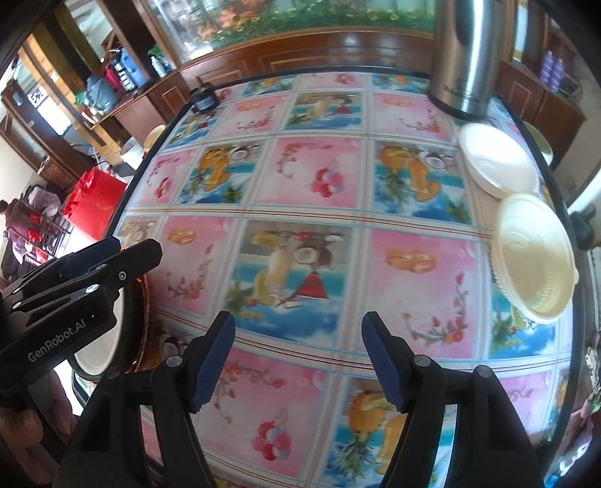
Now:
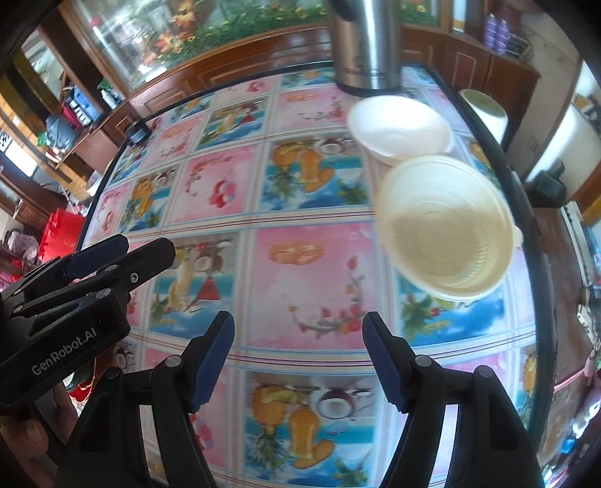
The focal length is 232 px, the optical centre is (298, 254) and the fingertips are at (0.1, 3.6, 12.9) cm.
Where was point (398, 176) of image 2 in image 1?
[505, 207]
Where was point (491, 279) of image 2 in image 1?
[558, 308]
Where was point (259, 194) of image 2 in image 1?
[371, 192]
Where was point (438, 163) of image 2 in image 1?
[530, 202]
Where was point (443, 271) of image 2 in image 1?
[523, 295]
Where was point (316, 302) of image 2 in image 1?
[429, 311]
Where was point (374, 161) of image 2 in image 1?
[473, 185]
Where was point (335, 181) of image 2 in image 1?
[443, 197]
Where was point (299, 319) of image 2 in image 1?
[411, 327]
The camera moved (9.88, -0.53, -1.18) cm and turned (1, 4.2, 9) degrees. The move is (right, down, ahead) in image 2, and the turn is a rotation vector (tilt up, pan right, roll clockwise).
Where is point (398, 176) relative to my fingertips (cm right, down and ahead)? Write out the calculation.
Match in image 1: (505, 207)
Lens distortion: too large to triangulate
Depth ≈ 18.9 cm
Right of the camera ≈ 9.1 cm
Down from the camera ≈ -7.1 cm
From the fingertips = (right, down, depth) − fingertips = (9.1, -7.1, 18.9) − (0.1, 3.6, 12.9) = (9.0, -10.7, 6.0) cm
Between the fingers? no
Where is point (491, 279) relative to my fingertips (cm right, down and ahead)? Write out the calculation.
Match in image 1: (558, 308)
Lens distortion: too large to triangulate
Depth ≈ 14.1 cm
Right of the camera ≈ 15.9 cm
Down from the camera ≈ 2.1 cm
From the fingertips = (right, down, depth) − fingertips = (15.9, 2.1, 14.1) − (0.1, 3.6, 12.9) = (15.8, -1.5, 1.2) cm
Between the fingers? no
